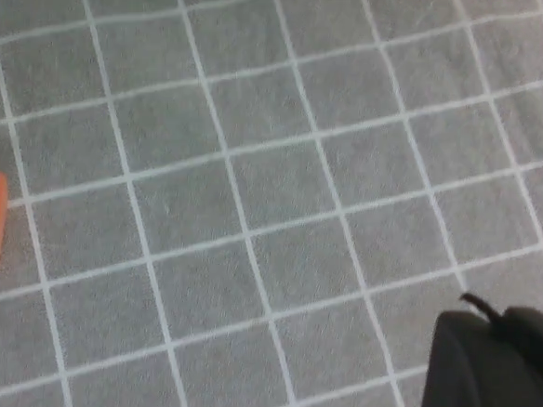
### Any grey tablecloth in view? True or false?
True.

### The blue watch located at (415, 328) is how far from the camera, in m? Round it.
The camera can't see the blue watch from here.

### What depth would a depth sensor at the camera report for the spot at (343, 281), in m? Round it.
The camera is 0.41 meters from the spot at (343, 281).

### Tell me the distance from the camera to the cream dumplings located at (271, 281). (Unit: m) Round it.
I can't find the cream dumplings in this picture.

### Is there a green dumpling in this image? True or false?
False.

